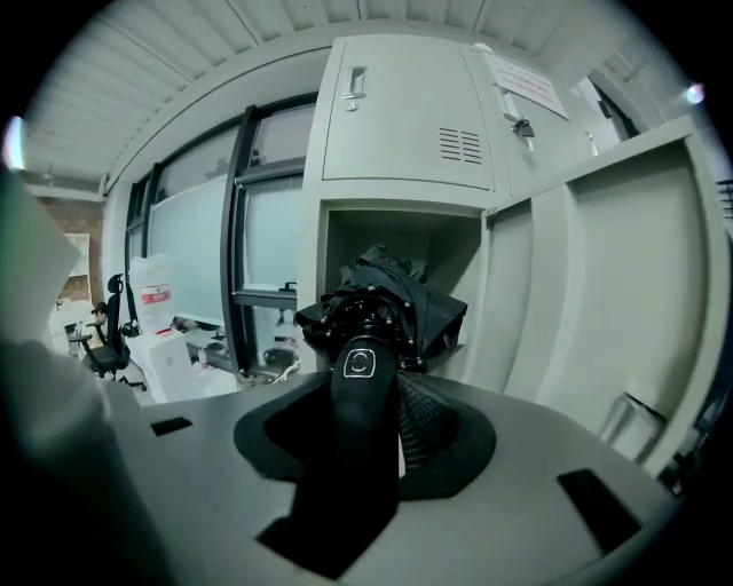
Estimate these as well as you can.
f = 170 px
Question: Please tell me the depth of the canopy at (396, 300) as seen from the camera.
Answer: 10.1cm.

